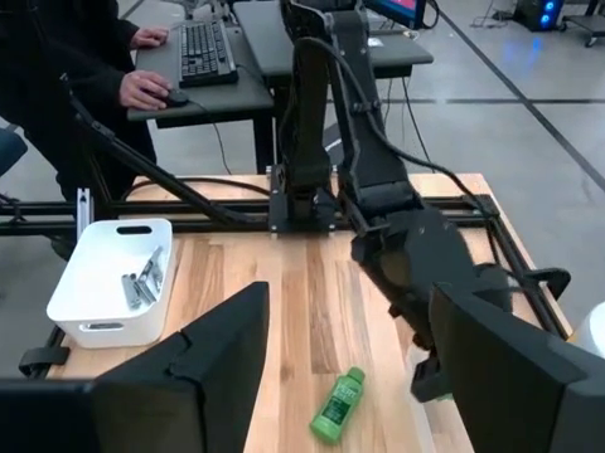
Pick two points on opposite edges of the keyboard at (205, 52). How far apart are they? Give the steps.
Real span ~ 14.5 cm
Opposite edges: (179, 55), (229, 51)
Span in the image = sqrt((229 - 179)**2 + (55 - 51)**2) = 50 px
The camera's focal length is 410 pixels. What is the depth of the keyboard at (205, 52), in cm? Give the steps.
Depth = focal length * real span / span in the image = 410 * 14.5 / 50 = 118.9 cm
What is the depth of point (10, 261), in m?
1.785
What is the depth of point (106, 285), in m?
0.658
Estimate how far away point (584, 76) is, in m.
3.639
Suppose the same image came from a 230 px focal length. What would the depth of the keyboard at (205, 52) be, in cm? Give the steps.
Depth = focal length * real span / span in the image = 230 * 14.5 / 50 = 66.7 cm
